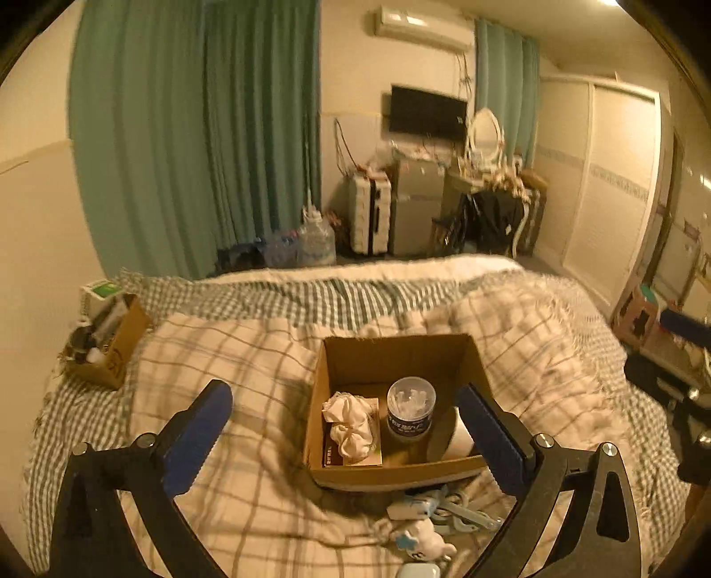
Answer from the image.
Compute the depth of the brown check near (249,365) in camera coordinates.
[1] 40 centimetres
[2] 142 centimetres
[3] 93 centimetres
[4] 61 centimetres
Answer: [1]
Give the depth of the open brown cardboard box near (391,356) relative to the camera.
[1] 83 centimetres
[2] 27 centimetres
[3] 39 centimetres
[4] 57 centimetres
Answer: [3]
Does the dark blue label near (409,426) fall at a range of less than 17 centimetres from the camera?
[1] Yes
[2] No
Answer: [2]
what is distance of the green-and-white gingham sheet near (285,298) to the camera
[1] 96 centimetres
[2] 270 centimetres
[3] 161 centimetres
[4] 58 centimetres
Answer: [4]
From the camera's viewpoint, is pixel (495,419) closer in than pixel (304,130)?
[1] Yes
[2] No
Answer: [1]
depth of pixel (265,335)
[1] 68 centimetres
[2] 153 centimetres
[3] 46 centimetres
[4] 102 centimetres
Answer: [3]
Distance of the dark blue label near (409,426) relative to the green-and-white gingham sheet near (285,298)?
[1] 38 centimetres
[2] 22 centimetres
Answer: [1]
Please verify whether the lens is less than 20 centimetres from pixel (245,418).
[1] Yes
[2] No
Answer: [2]
